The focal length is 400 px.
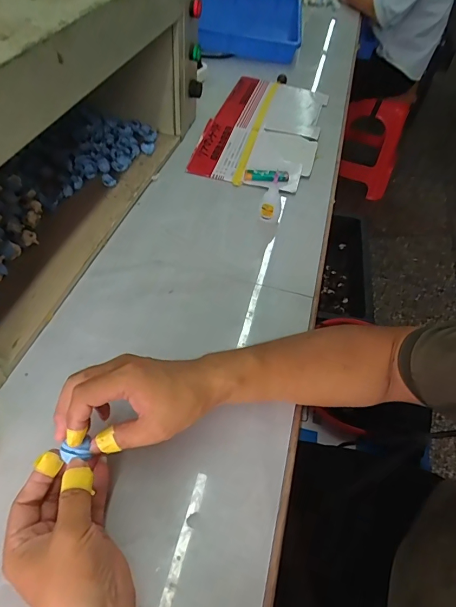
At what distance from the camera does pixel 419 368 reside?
40.6 cm

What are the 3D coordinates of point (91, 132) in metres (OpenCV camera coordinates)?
(-0.253, -0.317, 0.747)

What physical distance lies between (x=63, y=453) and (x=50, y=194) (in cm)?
42.6

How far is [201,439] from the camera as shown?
42.6 cm

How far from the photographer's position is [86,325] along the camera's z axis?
1.678ft

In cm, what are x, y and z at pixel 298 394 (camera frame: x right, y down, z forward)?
(7.6, 9.8, 43.5)

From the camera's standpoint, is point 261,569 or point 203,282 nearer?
point 261,569

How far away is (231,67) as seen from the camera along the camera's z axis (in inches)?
39.57

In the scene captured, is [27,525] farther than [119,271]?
No

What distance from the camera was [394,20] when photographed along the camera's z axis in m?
1.380

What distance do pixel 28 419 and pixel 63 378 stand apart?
0.055 meters

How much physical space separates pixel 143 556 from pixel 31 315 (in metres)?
0.304

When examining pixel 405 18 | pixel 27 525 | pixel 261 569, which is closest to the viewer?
pixel 27 525

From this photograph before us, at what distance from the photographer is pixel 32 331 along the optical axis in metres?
0.488

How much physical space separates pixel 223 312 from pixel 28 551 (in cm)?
32.6

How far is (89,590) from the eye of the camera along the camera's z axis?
0.937 ft

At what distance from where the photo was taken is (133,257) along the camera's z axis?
1.913 ft

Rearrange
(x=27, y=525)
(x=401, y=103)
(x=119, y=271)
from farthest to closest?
(x=401, y=103) → (x=119, y=271) → (x=27, y=525)

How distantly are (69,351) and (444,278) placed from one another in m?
1.547

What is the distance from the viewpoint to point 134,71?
69.1cm

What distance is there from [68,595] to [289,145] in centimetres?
77.5

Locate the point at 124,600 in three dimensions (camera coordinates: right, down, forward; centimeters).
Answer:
(-7.8, 22.3, 30.2)

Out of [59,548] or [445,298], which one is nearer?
[59,548]
